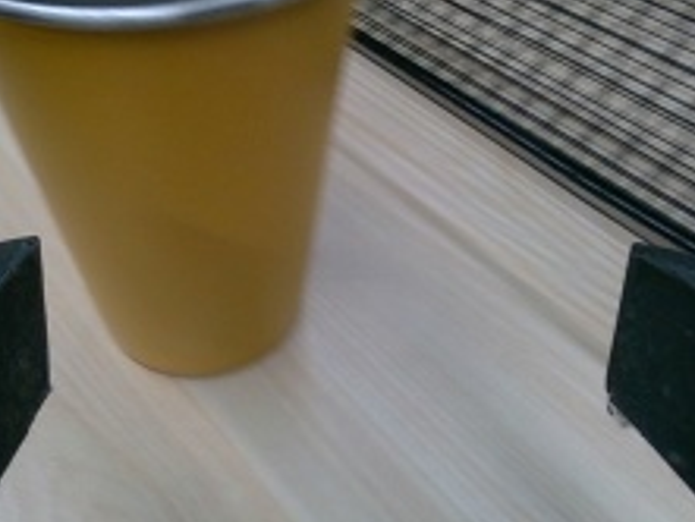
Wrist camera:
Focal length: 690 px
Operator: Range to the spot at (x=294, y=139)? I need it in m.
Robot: 0.129 metres
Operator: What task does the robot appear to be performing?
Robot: Possibly reaching to grasp a cup
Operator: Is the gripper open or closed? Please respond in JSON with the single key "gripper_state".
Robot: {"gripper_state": "open"}
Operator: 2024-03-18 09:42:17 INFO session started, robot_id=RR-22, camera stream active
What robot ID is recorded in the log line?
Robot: The recorded robot ID is RR-22.
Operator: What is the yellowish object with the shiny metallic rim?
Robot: A cup
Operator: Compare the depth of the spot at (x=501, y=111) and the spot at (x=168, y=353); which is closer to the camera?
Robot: the spot at (x=168, y=353)
